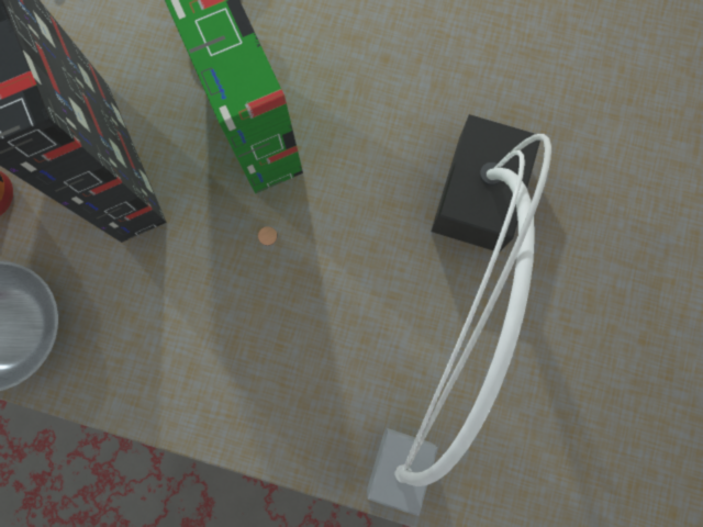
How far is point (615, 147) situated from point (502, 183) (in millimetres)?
183

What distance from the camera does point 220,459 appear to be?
2.269 ft

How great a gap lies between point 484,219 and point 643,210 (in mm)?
214

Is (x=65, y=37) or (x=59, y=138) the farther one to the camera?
(x=65, y=37)

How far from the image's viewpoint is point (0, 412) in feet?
4.94

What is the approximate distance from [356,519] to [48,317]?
973mm

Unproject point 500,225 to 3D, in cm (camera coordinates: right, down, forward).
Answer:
(15.6, -4.0, 66.8)

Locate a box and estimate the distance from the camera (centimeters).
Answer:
[240,88], 55.7 centimeters

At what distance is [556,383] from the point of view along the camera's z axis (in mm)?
705

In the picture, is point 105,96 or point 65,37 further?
point 105,96

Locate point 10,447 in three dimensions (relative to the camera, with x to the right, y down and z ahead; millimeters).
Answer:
(-797, 430, 1489)

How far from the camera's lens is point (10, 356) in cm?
71.1

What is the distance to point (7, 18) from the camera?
47.5 centimetres

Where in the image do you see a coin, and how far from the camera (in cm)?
(267, 235), 73.8 cm

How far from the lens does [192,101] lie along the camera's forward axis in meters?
0.77

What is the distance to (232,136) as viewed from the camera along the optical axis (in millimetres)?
586

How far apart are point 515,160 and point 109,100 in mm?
465

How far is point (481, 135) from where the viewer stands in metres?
0.69

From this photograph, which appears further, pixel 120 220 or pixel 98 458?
pixel 98 458
